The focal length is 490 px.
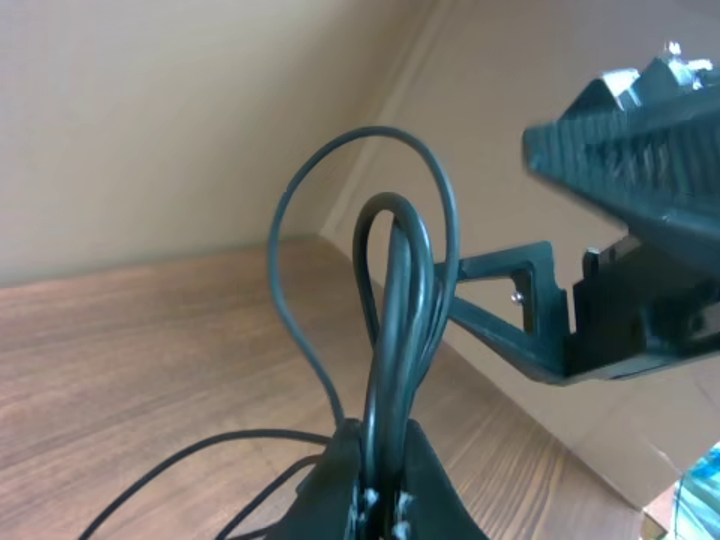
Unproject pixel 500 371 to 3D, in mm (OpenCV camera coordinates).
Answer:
(263, 189, 897)

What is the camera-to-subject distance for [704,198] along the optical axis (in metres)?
0.127

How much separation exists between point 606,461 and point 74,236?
89.2 centimetres

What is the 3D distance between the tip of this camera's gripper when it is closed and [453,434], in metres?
0.691

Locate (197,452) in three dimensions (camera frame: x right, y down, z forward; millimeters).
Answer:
(-175, 197, 530)

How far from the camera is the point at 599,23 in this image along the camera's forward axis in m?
0.718

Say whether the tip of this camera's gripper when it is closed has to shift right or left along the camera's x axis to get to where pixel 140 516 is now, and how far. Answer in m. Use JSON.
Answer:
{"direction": "left", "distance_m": 0.205}

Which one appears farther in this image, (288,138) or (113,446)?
(288,138)

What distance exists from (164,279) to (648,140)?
2.319ft

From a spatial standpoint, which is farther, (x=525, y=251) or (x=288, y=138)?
(x=288, y=138)

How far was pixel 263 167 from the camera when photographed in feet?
2.657

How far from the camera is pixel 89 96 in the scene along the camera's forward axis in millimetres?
547

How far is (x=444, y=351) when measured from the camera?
36.13 inches

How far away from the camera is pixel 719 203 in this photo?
126mm

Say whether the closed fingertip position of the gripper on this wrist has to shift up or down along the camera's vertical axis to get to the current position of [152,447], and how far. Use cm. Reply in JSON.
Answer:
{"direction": "down", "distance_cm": 15.0}

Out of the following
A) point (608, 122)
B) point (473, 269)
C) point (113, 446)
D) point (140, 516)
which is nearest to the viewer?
point (608, 122)

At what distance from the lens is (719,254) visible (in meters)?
0.124

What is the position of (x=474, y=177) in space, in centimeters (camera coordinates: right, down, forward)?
(20.7, -16.6, 86.8)

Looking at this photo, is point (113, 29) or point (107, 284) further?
point (107, 284)

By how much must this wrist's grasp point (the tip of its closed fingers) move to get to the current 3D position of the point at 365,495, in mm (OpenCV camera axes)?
(-3, 2, -18)

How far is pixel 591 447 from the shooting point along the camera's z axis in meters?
0.821

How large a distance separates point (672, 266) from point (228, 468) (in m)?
0.488

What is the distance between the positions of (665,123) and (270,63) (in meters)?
0.646

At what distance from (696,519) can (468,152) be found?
2.253 m

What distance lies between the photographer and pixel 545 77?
2.538 feet

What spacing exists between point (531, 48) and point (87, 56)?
0.637 meters

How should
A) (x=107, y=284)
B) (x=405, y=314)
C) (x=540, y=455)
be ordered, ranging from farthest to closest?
1. (x=540, y=455)
2. (x=107, y=284)
3. (x=405, y=314)
